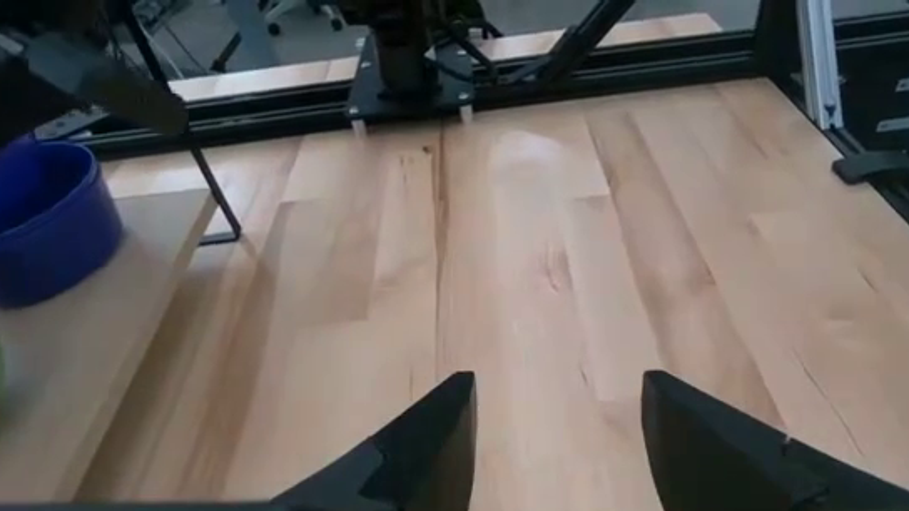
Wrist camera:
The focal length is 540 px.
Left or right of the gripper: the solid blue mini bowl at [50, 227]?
Left.
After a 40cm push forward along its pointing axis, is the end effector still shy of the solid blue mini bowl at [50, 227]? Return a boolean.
False
